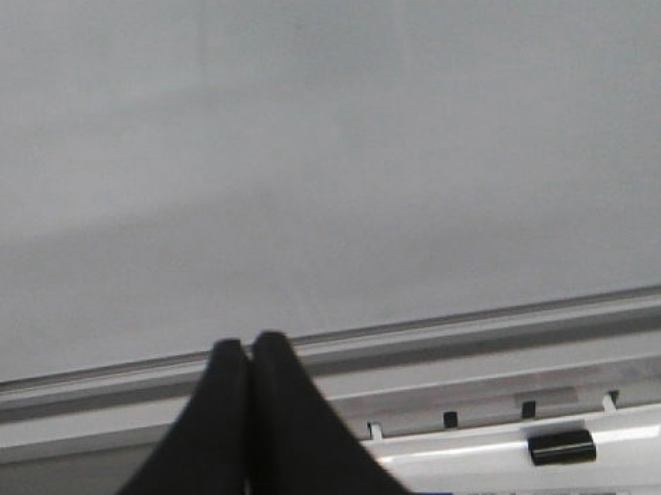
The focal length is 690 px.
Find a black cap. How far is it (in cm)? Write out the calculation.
Pixel: (561, 446)
Opposite edges: (560, 431), (563, 464)
Apparent span = sqrt((563 - 560)^2 + (464 - 431)^2) = 33 px
Real span: about 1.7 cm
Depth = focal length * real span / apparent span = 690 * 1.7 / 33 = 35.5 cm
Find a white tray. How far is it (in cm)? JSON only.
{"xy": [646, 435], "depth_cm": 35.4}
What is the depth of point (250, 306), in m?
0.270
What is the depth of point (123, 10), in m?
0.176
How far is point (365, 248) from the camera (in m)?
0.245
